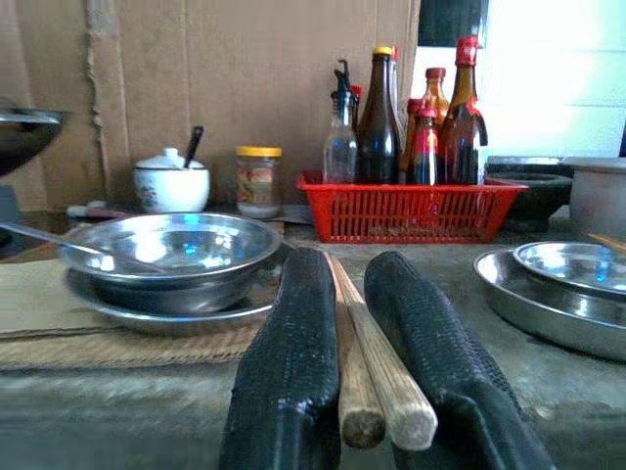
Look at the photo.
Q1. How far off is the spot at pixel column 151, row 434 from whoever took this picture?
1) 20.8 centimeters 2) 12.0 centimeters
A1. 1

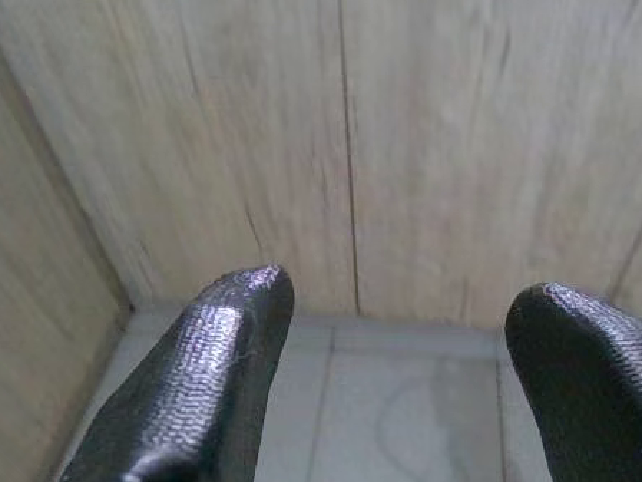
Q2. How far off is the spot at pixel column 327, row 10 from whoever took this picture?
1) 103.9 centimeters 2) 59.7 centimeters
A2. 2

